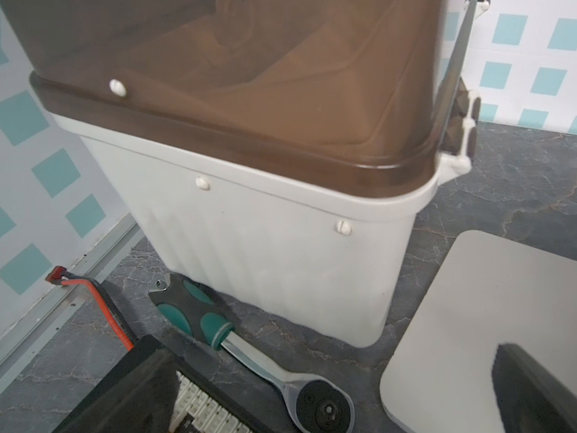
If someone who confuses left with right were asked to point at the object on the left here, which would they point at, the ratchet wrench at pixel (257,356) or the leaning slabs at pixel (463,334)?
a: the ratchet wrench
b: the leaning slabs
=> b
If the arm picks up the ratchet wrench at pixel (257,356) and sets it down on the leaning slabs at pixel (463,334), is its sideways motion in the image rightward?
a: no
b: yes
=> b
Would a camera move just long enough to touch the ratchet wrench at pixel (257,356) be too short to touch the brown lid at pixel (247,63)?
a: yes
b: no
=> b
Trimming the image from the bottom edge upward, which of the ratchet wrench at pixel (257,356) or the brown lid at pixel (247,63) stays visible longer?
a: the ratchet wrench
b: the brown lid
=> b
